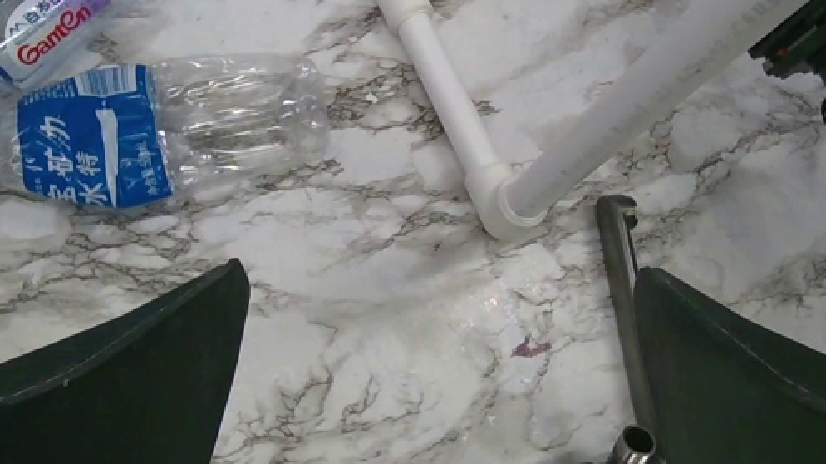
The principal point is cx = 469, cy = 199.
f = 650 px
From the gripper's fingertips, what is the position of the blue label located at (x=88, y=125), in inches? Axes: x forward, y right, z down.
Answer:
(8.1, -7.9, -2.3)
